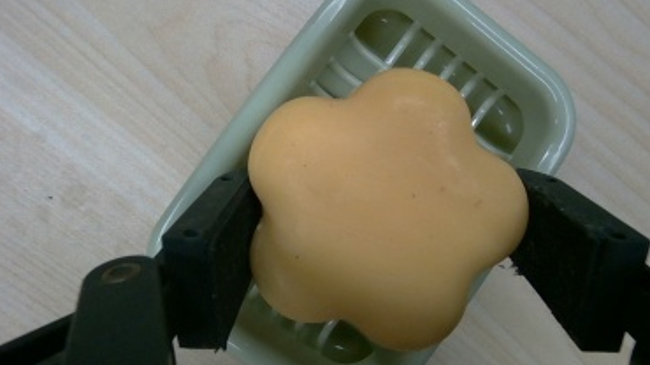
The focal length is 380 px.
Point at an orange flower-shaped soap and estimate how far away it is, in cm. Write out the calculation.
Location: (394, 204)
Edge pixels: (383, 73), (393, 348)
Size in the image = sqrt((393 - 383)^2 + (348 - 73)^2) = 275 px
Physical size ≈ 5.6 cm
Distance = focal length * physical size / size in the image = 380 * 5.6 / 275 = 7.7 cm
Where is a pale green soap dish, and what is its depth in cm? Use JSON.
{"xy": [394, 20], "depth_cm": 12.4}
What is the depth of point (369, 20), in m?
0.122
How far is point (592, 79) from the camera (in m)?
0.151
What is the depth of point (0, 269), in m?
0.126
